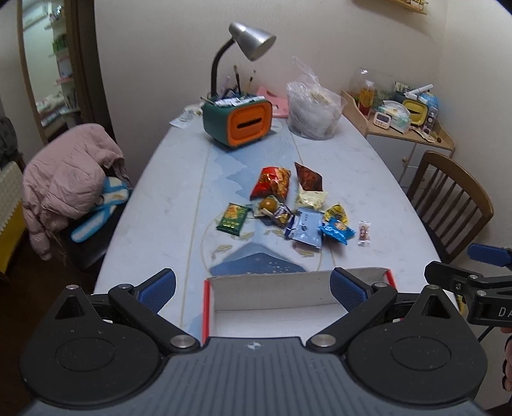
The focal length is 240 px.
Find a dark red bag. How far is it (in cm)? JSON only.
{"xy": [308, 178], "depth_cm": 56.3}
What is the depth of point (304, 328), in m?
0.366
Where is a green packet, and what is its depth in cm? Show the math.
Location: (233, 219)
Edges: (223, 214), (244, 222)
Apparent size = sqrt((244 - 223)^2 + (222 - 214)^2) = 22 px
Real size: about 5.1 cm
Distance = focal length * real size / apparent size = 240 * 5.1 / 22 = 55.6 cm
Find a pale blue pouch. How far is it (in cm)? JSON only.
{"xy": [305, 229], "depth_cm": 48.5}
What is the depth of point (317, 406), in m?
0.037
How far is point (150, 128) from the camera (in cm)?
118.7
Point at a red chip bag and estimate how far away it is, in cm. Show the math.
Location: (271, 182)
Edges: (257, 182), (288, 186)
Apparent size = sqrt((288 - 257)^2 + (186 - 182)^2) = 31 px
Real size: about 7.6 cm
Distance = focal length * real size / apparent size = 240 * 7.6 / 31 = 58.8 cm
